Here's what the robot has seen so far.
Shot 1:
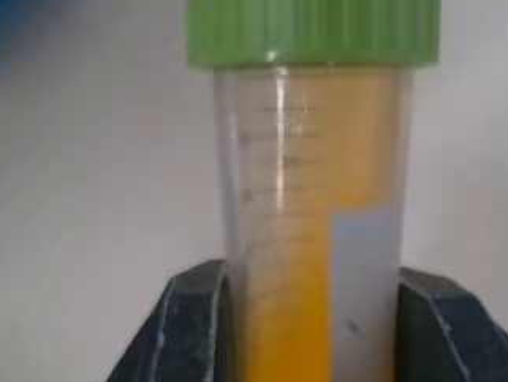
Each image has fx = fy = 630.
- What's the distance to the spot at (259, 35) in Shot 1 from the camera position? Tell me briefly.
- 2.9 in or so.
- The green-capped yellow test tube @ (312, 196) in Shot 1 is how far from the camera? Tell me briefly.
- It's roughly 3.0 in from the lens.
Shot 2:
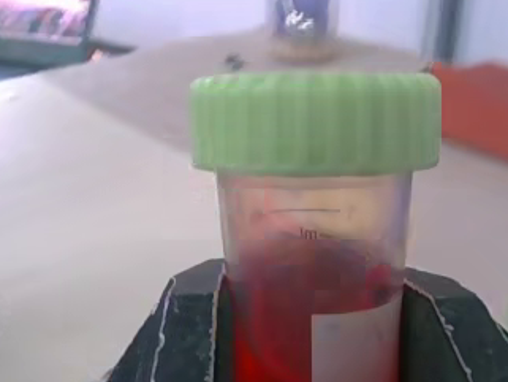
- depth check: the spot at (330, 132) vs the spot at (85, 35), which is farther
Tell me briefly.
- I'd go with the spot at (85, 35).
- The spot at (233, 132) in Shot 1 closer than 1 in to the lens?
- nope
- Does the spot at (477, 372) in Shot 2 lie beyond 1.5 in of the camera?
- yep
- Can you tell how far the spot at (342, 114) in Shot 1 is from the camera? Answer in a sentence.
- The camera is 3.0 in from the spot at (342, 114) in Shot 1.
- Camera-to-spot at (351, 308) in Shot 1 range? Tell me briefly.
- Approximately 3.1 in.
